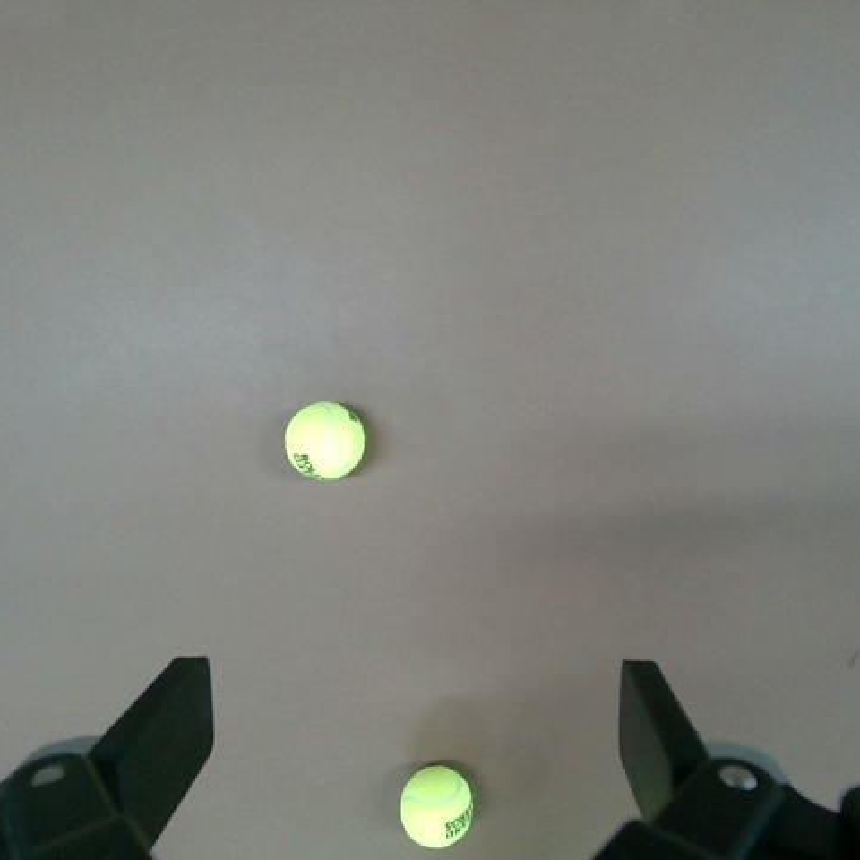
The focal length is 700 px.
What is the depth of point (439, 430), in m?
0.64
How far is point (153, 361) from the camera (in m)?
0.63
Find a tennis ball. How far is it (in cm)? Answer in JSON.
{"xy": [436, 796], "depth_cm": 62.7}
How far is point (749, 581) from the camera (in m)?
0.66
